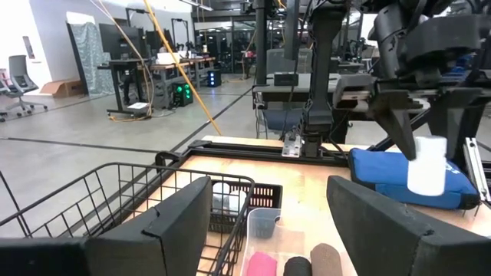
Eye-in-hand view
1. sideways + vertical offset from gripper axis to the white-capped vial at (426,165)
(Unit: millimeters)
181 millimeters to the right, 60 millimeters down
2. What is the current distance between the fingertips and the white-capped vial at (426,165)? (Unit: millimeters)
Around 238 millimeters
